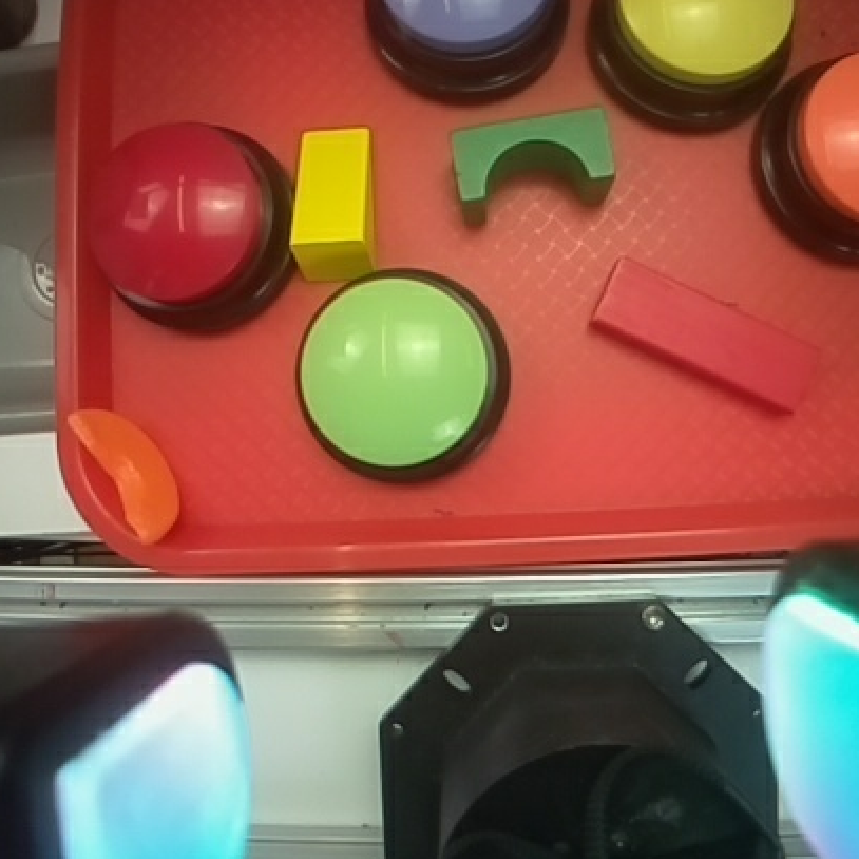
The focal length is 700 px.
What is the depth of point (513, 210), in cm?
29.3
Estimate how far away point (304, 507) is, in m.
0.294
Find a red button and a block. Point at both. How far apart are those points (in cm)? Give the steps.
Red button: at (186, 218), depth ≈ 26.1 cm
Block: at (703, 336), depth ≈ 27.6 cm
Difference in the image plane ≈ 20.5 cm
Depth difference = 27.6 - 26.1 = 1.5 cm
Distance = √(difference in the image plane² + depth difference²) = √(20.5² + 1.5²) = 20.6 cm
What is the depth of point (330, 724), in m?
0.284
